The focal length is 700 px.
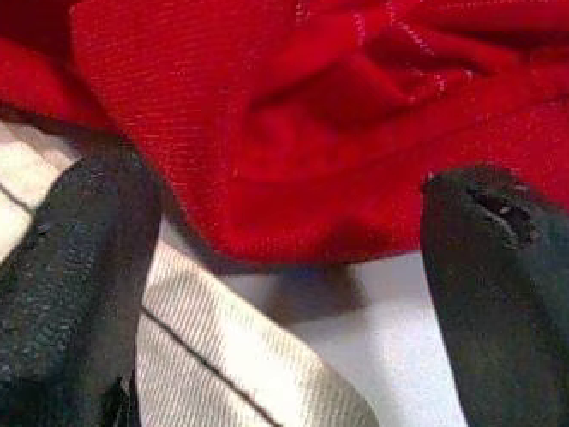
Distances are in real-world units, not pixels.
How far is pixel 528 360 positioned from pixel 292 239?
62 mm

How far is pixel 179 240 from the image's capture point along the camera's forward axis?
0.478 ft

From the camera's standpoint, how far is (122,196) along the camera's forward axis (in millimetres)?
86

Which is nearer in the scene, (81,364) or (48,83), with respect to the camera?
(81,364)

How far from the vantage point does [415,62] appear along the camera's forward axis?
0.441ft

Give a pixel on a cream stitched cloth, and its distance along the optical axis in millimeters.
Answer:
(192,400), 112 millimeters

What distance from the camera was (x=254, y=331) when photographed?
0.119 meters

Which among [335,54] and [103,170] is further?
[335,54]

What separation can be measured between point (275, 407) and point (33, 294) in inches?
2.13

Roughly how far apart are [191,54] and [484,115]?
0.200ft

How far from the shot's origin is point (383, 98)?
0.131m

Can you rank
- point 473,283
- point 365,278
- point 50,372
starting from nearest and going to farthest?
1. point 50,372
2. point 473,283
3. point 365,278

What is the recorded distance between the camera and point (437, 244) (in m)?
0.099

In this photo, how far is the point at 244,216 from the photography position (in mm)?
129

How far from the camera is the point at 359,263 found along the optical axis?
0.466ft

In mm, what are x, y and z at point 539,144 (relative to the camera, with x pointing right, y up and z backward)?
(50, 14, -141)

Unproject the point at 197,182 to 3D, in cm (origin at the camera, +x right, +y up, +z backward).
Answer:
(-1.5, 0.5, -12.0)

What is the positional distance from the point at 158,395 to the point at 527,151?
84 mm
